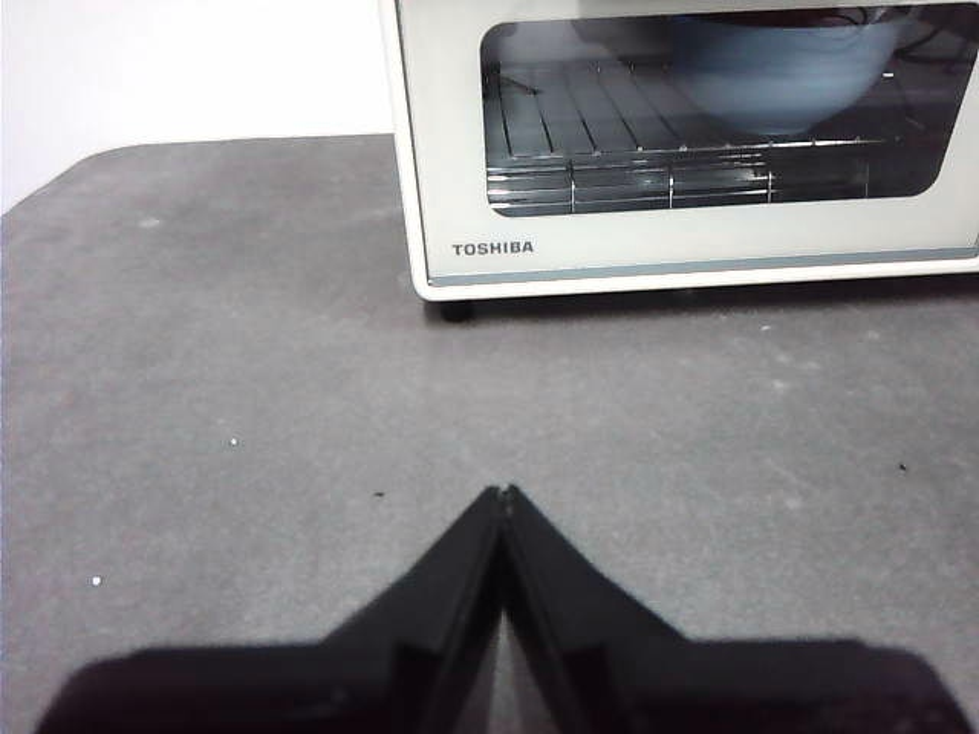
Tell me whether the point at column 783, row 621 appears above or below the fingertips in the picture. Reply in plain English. In the picture, the point at column 783, row 621 is below the fingertips.
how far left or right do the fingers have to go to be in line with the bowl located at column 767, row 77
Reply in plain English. Roughly 12 cm right for the bowl.
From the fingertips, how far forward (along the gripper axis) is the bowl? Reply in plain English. 24 cm in the pointing direction.
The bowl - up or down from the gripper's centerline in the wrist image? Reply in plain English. Should be up.
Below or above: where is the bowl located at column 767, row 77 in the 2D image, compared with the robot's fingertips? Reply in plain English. In the 2D image, the bowl located at column 767, row 77 is above the robot's fingertips.
